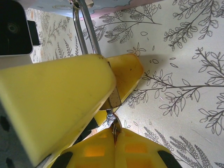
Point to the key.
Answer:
(111, 121)

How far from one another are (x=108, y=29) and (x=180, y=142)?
0.114 metres

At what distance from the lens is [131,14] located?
111mm

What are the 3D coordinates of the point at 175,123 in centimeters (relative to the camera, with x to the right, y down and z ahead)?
(4.2, 2.6, 9.1)

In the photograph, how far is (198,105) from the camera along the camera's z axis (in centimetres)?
8.0

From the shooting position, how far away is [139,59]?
0.108 metres

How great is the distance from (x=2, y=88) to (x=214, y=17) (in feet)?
0.322

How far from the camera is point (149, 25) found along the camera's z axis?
10.0 centimetres

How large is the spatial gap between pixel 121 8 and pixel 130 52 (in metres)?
0.039

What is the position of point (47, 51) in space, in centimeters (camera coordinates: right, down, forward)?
(-14.2, -7.1, 29.5)

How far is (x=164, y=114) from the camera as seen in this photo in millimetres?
97

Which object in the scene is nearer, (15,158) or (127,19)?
(15,158)

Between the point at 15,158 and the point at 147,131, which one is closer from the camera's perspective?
the point at 15,158

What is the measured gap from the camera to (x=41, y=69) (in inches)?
1.78

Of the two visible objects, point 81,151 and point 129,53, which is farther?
point 129,53

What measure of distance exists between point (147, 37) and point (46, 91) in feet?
0.273

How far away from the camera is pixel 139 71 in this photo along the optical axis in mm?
95

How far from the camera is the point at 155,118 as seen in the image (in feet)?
0.339
